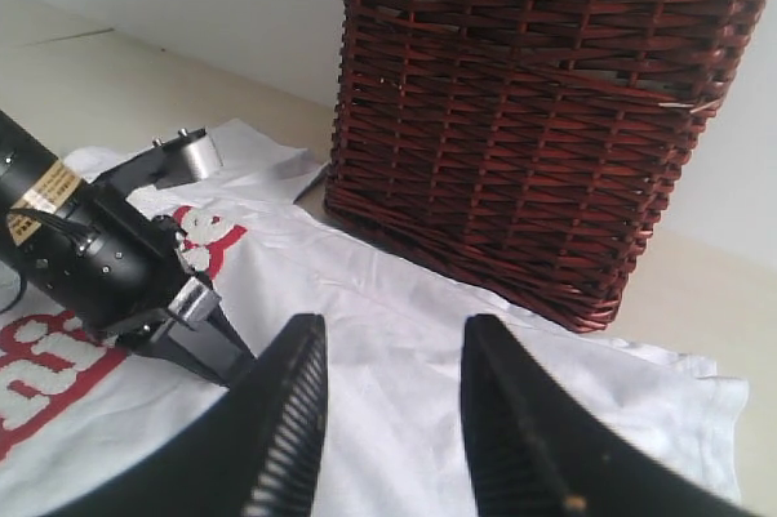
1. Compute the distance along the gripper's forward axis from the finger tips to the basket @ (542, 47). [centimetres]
32.8 cm
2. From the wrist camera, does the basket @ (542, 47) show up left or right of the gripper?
right
